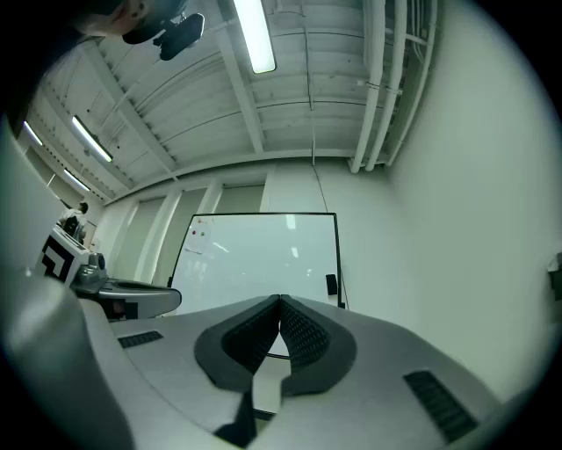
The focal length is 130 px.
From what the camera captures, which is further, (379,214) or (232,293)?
(379,214)

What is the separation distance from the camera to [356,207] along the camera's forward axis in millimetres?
1272

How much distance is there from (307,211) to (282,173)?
2.206 ft

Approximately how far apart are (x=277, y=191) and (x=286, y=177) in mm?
255

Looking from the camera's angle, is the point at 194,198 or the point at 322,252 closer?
the point at 322,252

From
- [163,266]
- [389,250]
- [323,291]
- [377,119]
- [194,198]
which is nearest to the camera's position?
[323,291]

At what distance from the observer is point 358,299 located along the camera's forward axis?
2.909 feet

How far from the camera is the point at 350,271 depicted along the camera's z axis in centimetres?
100.2

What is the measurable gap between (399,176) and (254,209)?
71.92 inches

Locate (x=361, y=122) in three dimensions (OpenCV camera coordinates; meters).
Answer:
(0.971, -1.266, 1.225)

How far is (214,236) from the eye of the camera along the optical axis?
959mm

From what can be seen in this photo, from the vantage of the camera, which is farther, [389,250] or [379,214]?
[379,214]

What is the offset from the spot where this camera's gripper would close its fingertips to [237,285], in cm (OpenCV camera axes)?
(-26.9, 31.5, 66.6)

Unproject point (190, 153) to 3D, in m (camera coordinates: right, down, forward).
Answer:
(-1.502, -1.205, 1.769)

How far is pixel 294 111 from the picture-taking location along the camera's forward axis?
1243mm

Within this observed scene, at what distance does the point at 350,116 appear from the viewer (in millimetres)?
1192

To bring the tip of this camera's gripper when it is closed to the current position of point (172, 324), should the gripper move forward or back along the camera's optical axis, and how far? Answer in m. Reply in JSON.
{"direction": "back", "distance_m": 0.052}

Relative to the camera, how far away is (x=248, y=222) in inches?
38.17

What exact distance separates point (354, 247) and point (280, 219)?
712mm

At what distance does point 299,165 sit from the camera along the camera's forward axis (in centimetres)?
169.0

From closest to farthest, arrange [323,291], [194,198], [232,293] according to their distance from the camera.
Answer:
[323,291] < [232,293] < [194,198]

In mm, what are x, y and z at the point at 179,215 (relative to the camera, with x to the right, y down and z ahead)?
(-1662, -177, 1855)

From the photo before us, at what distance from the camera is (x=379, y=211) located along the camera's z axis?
1.218m

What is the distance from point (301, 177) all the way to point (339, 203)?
561mm

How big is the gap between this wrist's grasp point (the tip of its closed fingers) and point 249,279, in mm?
752

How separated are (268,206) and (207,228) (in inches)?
25.88

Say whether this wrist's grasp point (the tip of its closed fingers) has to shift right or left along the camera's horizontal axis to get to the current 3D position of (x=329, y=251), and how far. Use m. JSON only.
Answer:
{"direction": "right", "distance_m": 0.303}
